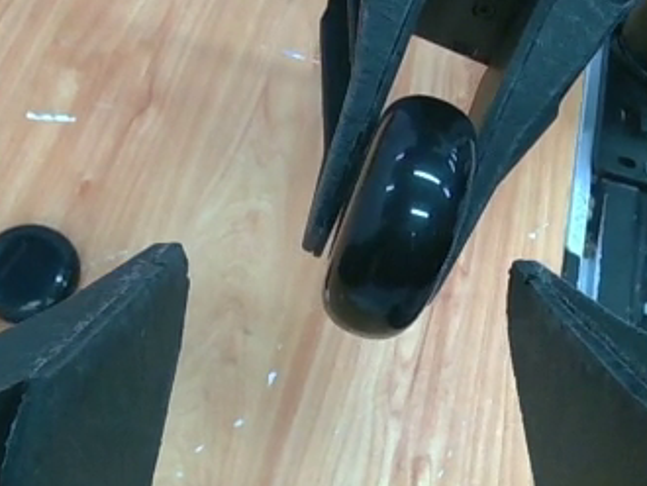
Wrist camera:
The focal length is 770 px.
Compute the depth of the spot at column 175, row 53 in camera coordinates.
The depth is 0.444 m.

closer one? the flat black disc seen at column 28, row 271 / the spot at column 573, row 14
the spot at column 573, row 14

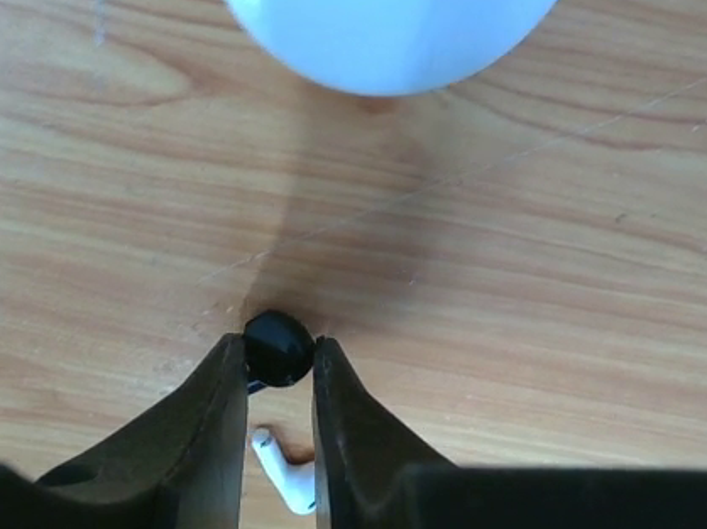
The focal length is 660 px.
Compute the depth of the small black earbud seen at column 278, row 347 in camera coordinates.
The depth is 0.146 m.

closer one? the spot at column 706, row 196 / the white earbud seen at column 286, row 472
the spot at column 706, row 196

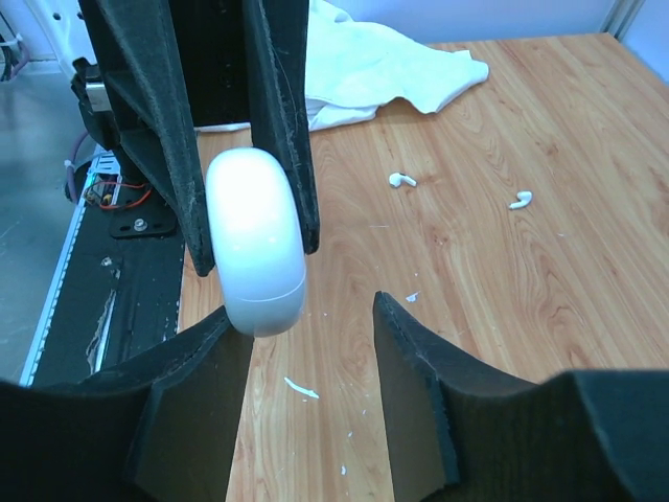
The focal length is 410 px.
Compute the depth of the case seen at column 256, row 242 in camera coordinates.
The depth is 0.087 m.

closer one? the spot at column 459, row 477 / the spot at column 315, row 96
the spot at column 459, row 477

